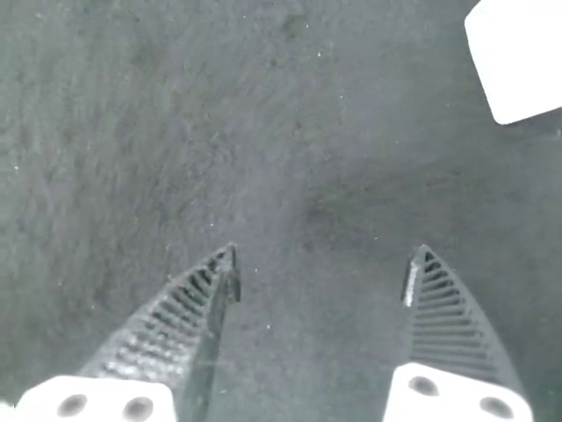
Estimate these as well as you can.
Input: What's the range from the camera to the spot at pixel column 167, row 143? Use a full sentence.
Output: From the lens, the spot at pixel column 167, row 143 is about 6.6 in away.
Input: In this picture, how far from the camera is the spot at pixel column 24, row 214? Use a full sentence.
Output: From the viewpoint of this photo, the spot at pixel column 24, row 214 is 6.6 in away.
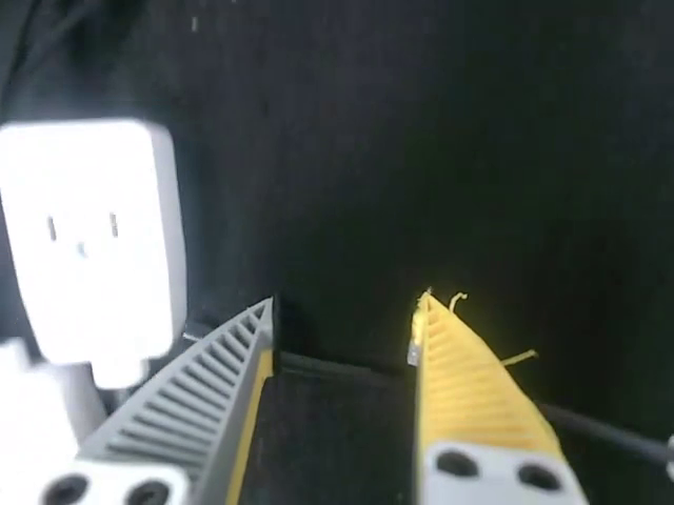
Input: What's the range from the camera to the spot at pixel column 150, row 54? Use a full sentence.
Output: From the lens, the spot at pixel column 150, row 54 is about 4.7 in away.
Input: In this picture, how far from the camera is the spot at pixel column 204, row 201? Use a full sentence.
Output: From the viewpoint of this photo, the spot at pixel column 204, row 201 is 5.1 in away.
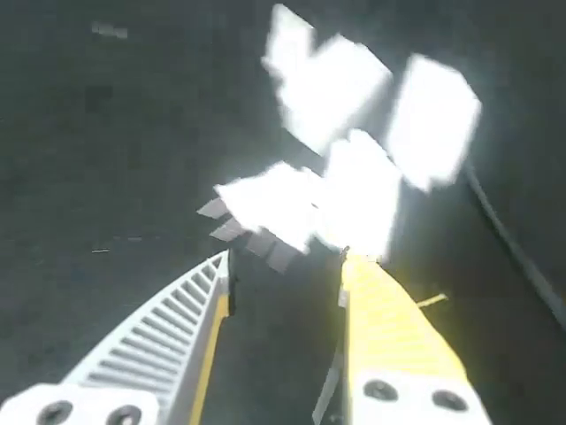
Input: What's the range from the camera to the spot at pixel column 547, row 115? Use a full sentence.
Output: From the lens, the spot at pixel column 547, row 115 is about 9.7 in away.
Input: In this picture, how far from the camera is the spot at pixel column 110, row 295? Use a full sentence.
Output: From the viewpoint of this photo, the spot at pixel column 110, row 295 is 8.0 in away.
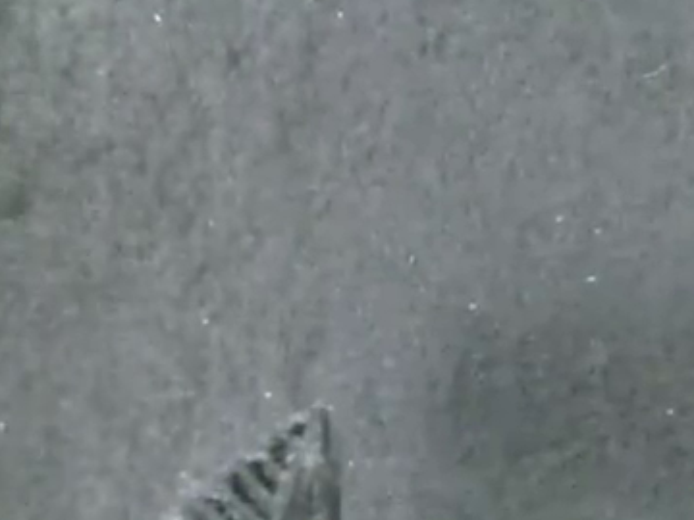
Input: What's the range from the camera to the spot at pixel column 556, row 95? Use a full sentence.
Output: From the lens, the spot at pixel column 556, row 95 is about 5.9 in away.
Input: In this picture, how far from the camera is the spot at pixel column 498, row 131? Use a full sentence.
Output: From the viewpoint of this photo, the spot at pixel column 498, row 131 is 5.9 in away.
